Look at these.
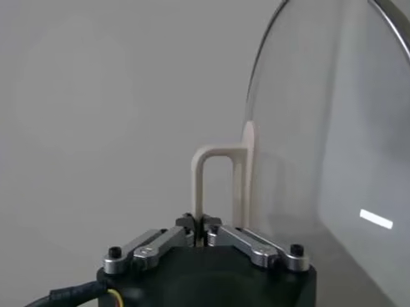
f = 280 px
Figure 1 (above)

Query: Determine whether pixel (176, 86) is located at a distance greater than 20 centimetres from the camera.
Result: yes
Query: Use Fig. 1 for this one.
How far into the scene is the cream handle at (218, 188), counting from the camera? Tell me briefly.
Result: 61.3 centimetres from the camera.
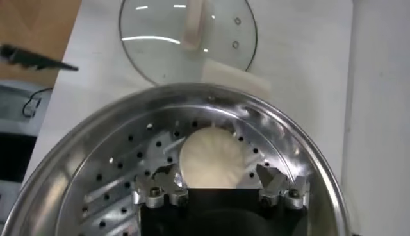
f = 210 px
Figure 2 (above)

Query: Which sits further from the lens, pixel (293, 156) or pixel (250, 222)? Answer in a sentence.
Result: Pixel (293, 156) sits farther back.
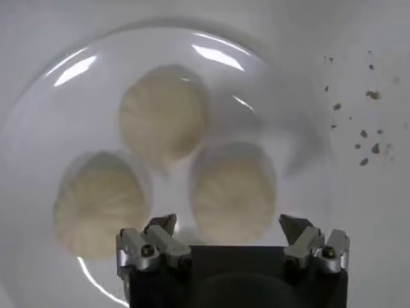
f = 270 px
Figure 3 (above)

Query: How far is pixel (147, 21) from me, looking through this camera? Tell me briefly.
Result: Close to 26.8 centimetres.
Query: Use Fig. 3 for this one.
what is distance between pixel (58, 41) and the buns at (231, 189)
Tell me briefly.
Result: Somewhere around 22.0 centimetres.
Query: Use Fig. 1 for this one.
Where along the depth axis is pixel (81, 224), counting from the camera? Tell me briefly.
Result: Around 62.7 centimetres.
